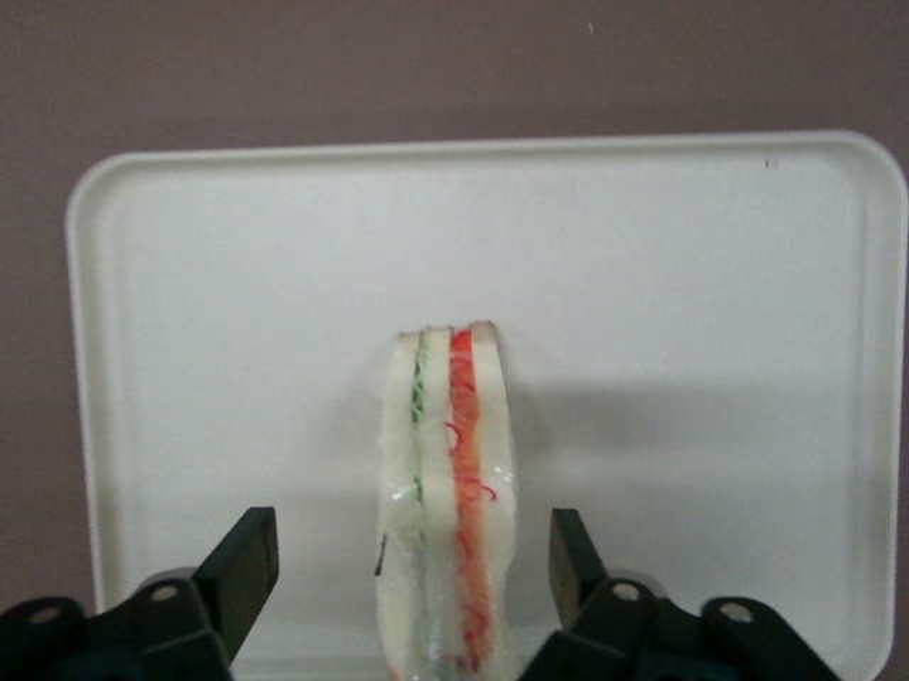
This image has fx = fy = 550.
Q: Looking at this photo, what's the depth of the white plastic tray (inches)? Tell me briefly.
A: Estimated at 10.2 inches.
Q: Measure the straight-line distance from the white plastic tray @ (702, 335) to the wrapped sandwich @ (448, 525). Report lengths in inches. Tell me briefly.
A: Best guess: 5.8 inches.
